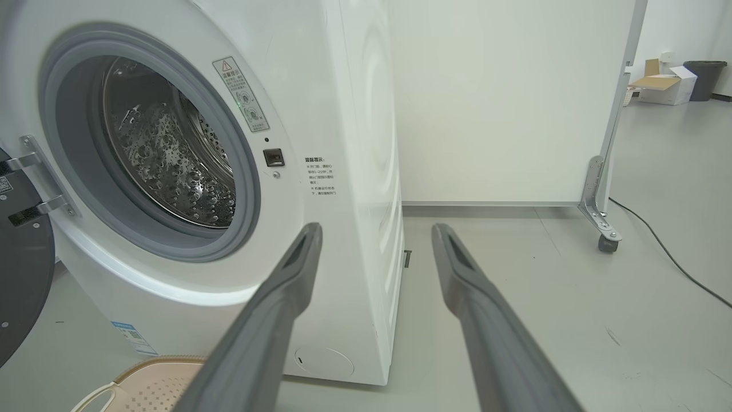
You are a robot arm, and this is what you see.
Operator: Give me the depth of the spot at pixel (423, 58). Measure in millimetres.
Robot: 737 millimetres
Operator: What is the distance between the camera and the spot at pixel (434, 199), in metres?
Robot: 0.947 metres
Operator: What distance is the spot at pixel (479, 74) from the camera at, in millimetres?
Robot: 730 millimetres
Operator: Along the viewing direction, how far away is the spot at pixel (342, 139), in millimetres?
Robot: 281 millimetres
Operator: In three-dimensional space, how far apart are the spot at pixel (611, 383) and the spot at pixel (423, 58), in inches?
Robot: 32.4 inches
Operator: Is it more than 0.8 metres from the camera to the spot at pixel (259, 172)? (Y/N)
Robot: N
